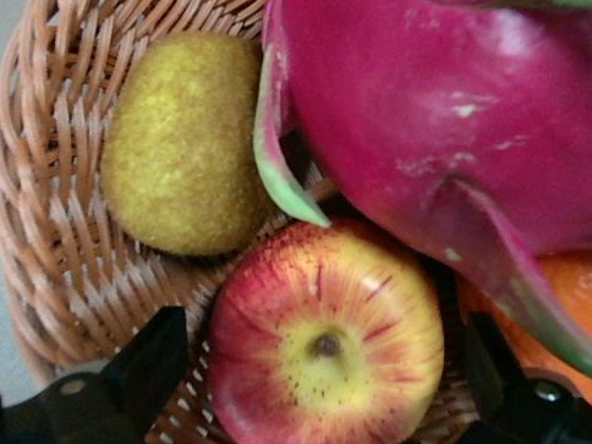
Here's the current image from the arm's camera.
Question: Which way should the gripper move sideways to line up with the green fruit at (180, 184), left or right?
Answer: left

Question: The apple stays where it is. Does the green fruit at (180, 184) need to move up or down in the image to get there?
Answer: down

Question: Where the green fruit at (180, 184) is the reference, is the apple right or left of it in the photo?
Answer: right

